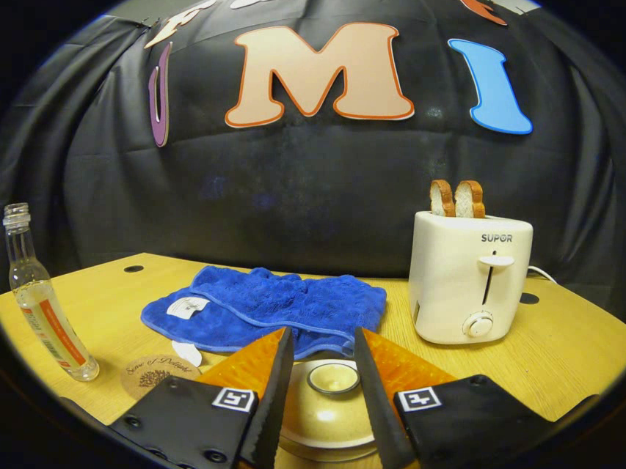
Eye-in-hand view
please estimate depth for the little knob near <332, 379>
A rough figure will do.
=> 104mm.
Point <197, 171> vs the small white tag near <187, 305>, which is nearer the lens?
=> The small white tag near <187, 305>.
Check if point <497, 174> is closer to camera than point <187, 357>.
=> No.
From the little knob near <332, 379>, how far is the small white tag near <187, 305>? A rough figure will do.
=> 303mm.
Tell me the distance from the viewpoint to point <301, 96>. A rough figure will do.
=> 382mm.
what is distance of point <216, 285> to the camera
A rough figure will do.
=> 383mm.
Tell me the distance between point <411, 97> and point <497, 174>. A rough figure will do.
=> 243mm.
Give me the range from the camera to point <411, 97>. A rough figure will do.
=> 346mm.
